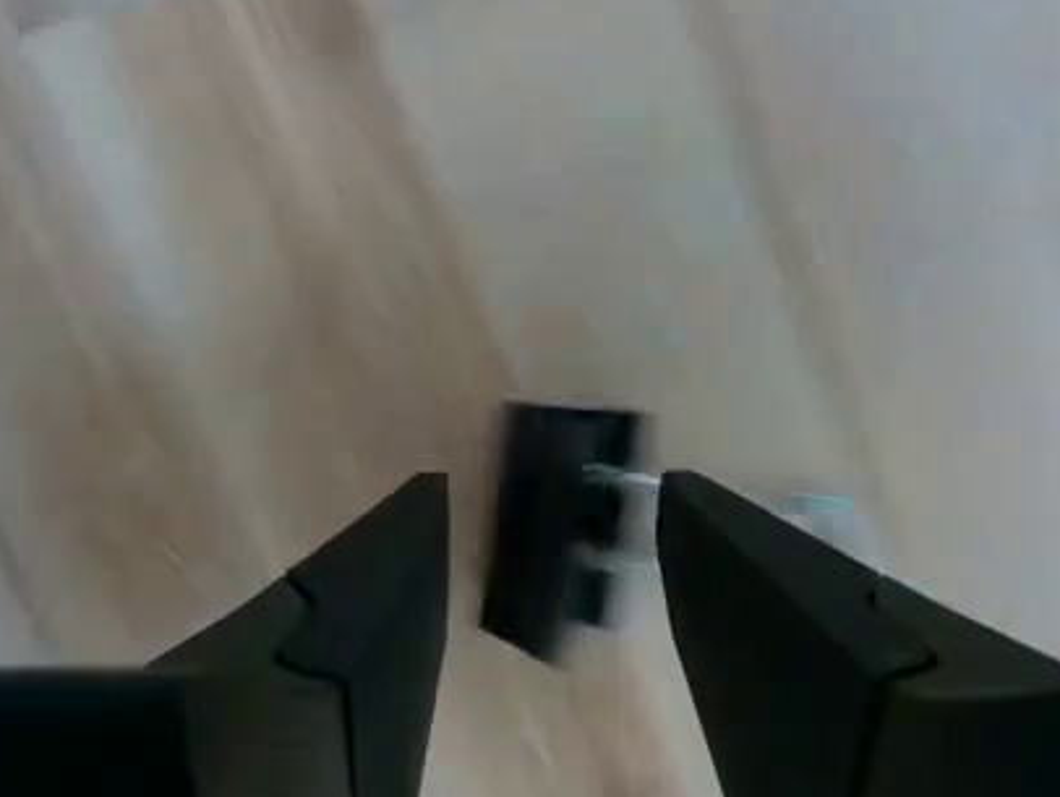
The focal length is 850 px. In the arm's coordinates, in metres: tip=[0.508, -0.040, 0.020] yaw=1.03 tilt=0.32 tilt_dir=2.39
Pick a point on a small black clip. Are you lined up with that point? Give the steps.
Small black clip: at (562, 557)
Going straight down, the gripper lands at: (550, 499)
Gap right in the picture ≈ 0.002 m
Gap up in the picture ≈ -0.008 m
Picture right, in the arm's axes = (cos(yaw), sin(yaw)) = (cos(1.03), sin(1.03)) = (0.515, 0.857)
Picture up, in the arm's axes = (-sin(yaw), cos(yaw)) = (-0.857, 0.515)
Move = gap right × picture right + gap up × picture up = 0.002 × (0.515, 0.857) + (-0.008) × (-0.857, 0.515) = (0.008, -0.002) m
Target = tip + move = (0.508, -0.040) + (0.008, -0.002) = (0.516, -0.042) m
Length of the move = √(0.008² + (-0.002)²) = 0.008 m
Lined up (within 0.02 m)? 0.008 < 0.02, so yes
